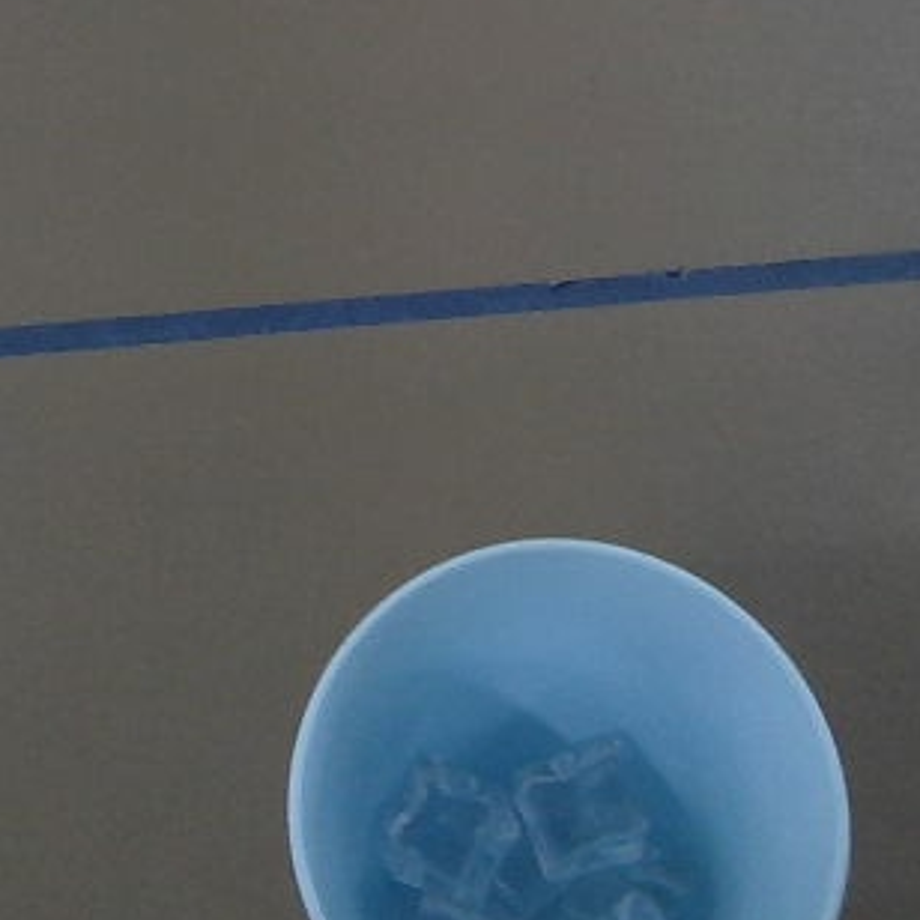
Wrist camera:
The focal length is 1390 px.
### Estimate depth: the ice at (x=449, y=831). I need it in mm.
242 mm

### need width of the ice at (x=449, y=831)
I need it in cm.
2.0 cm

